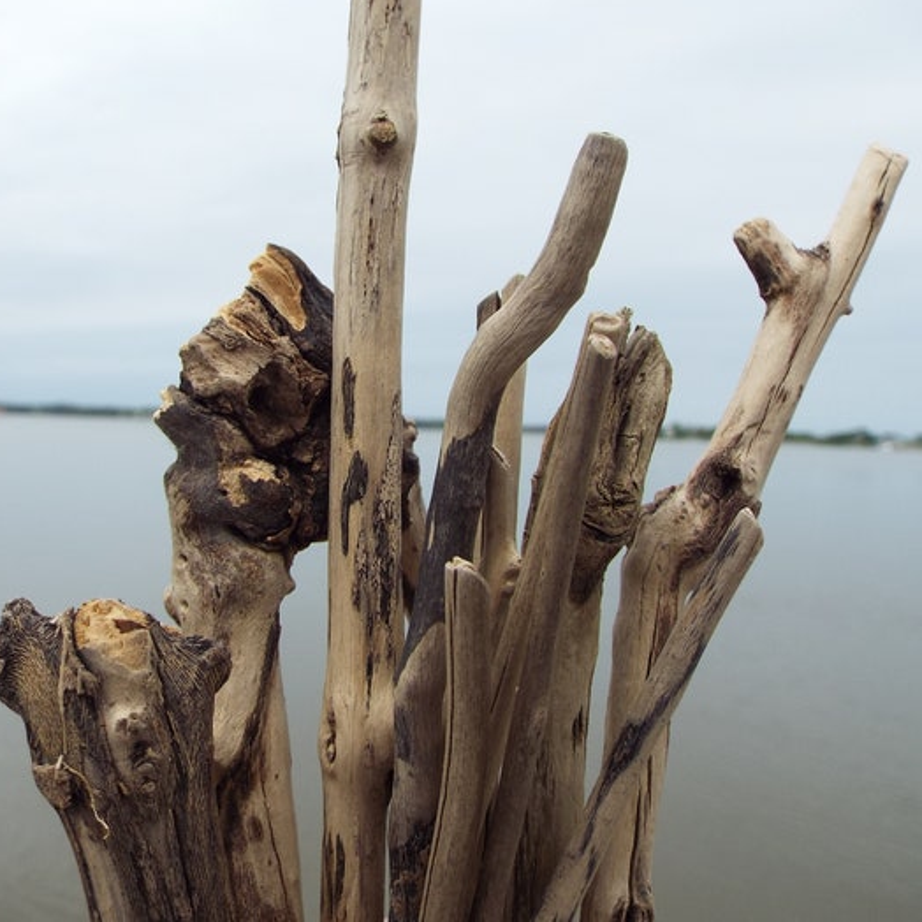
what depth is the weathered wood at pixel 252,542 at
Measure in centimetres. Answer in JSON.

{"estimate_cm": 60.1}

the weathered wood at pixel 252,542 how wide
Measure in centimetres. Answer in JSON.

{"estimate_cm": 5.2}

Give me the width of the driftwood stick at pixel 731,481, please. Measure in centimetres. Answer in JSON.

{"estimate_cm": 2.3}

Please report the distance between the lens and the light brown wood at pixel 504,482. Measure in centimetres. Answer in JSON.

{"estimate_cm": 62.2}

